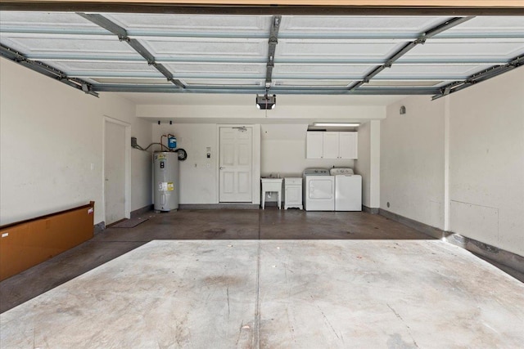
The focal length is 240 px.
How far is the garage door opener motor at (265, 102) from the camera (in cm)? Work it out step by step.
Edge pixels: (255, 102), (276, 102)
Physical size ≈ 32.2 cm
Apparent size = 276 - 255 = 21 px
Distance from the camera = focal length * physical size / apparent size = 240 * 32.2 / 21 = 368.0 cm
